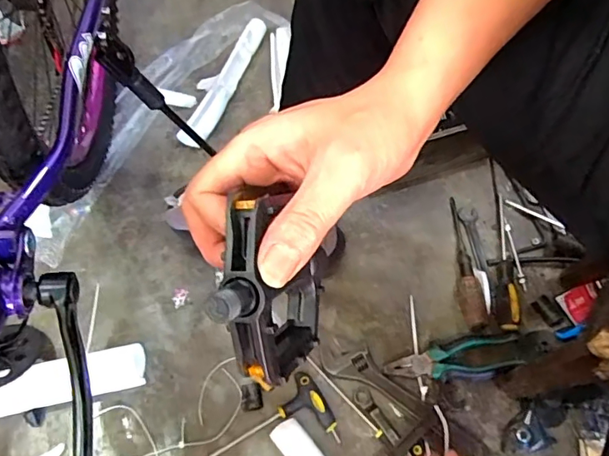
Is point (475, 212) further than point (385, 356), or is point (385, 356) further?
point (475, 212)

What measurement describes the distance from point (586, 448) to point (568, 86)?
0.50 metres

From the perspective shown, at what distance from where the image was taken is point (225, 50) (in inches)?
37.61

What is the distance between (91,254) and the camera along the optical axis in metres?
0.77

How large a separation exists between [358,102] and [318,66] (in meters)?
0.22

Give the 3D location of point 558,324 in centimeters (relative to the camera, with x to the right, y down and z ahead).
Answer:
(36.1, 13.7, 72.2)

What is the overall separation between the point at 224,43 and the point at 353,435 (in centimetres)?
72.8

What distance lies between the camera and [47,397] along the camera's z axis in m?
0.65

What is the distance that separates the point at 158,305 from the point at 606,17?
2.053 ft

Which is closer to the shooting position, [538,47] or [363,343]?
[538,47]

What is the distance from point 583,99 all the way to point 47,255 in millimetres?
727

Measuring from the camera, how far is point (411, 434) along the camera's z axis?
0.63 metres

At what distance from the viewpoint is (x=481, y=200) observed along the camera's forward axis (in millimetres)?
815

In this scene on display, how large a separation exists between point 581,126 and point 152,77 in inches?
29.40

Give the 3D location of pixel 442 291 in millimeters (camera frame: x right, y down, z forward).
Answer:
(205, 95, 748)

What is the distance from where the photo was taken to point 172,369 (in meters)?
0.69

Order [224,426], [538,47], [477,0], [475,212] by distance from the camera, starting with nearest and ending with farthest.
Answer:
[477,0], [538,47], [224,426], [475,212]

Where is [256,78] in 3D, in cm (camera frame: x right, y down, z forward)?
(-9.0, -27.7, 91.7)

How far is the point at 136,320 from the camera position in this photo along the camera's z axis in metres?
0.72

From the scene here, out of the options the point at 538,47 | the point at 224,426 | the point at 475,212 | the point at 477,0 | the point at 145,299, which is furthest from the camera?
the point at 475,212

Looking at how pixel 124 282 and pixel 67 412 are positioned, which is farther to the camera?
pixel 124 282

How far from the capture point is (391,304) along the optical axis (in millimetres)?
734

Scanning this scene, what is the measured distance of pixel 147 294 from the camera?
0.73 meters
